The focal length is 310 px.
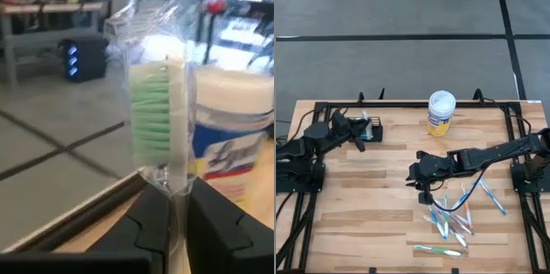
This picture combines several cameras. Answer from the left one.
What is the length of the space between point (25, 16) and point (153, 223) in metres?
3.786

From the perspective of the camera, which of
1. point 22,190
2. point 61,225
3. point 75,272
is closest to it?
point 75,272

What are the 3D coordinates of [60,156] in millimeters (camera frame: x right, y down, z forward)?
(-551, 142, 2277)

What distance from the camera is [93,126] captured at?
277.4cm

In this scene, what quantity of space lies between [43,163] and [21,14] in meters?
2.016

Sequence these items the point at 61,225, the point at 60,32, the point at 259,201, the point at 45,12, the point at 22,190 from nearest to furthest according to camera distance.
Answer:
the point at 61,225
the point at 259,201
the point at 22,190
the point at 45,12
the point at 60,32

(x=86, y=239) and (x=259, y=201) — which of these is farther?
(x=259, y=201)

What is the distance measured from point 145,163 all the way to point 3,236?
66.67 inches

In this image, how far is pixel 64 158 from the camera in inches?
89.19

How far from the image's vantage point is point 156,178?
0.308 feet

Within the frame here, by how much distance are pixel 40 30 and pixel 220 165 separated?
11.794 ft

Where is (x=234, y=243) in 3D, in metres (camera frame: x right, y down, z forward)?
(0.019, 0.021, 0.060)

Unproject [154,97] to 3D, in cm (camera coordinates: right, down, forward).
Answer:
(0.5, -1.1, 8.9)

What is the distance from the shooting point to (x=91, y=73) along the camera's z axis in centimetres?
387.4

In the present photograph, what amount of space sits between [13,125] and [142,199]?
9.342 ft

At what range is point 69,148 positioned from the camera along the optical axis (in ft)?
7.817

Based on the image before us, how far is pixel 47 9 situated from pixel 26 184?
2.155 meters

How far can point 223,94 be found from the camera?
33.1cm

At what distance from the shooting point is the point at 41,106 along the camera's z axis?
3106mm

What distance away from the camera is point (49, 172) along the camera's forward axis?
2.094m

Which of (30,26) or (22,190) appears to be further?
(30,26)

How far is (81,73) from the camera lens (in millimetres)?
3779

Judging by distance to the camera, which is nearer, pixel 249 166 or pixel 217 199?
pixel 217 199
